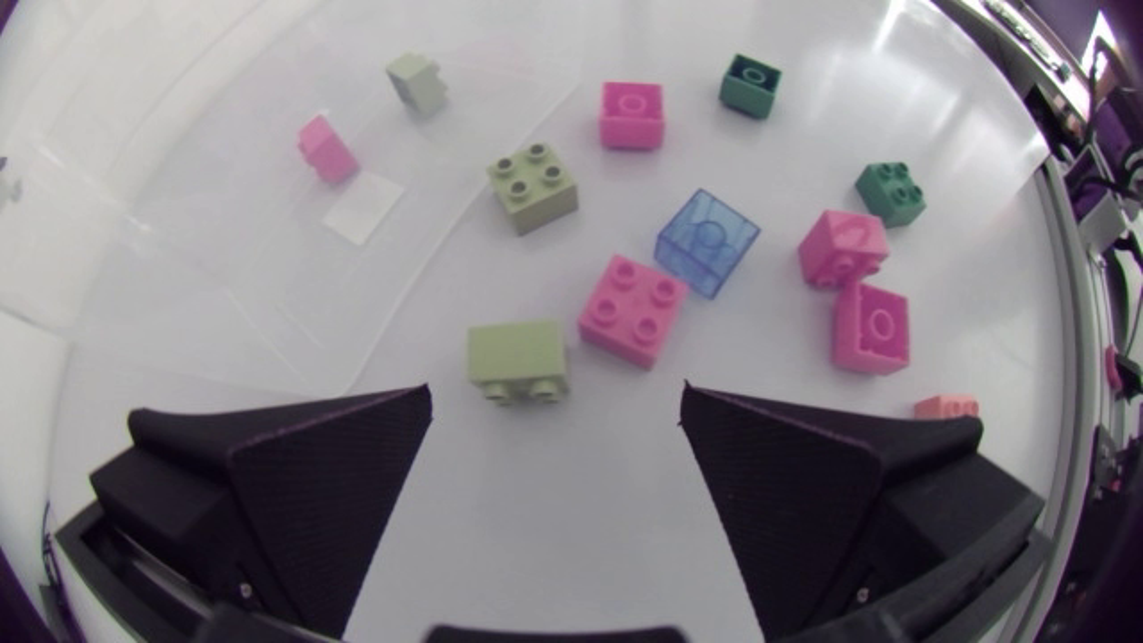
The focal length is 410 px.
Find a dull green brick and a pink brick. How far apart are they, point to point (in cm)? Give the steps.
Dull green brick: at (518, 367), depth ≈ 12.7 cm
Pink brick: at (629, 313), depth ≈ 14.3 cm
Gap across the image ≈ 4.1 cm
Depth gap = 14.3 − 12.7 = 1.6 cm
Straight-line distance = √(gap across the image² + depth gap²) = √(4.1² + 1.6²) = 4.4 cm
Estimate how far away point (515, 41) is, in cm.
25.3
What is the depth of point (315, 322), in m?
0.178
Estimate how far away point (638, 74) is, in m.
0.224
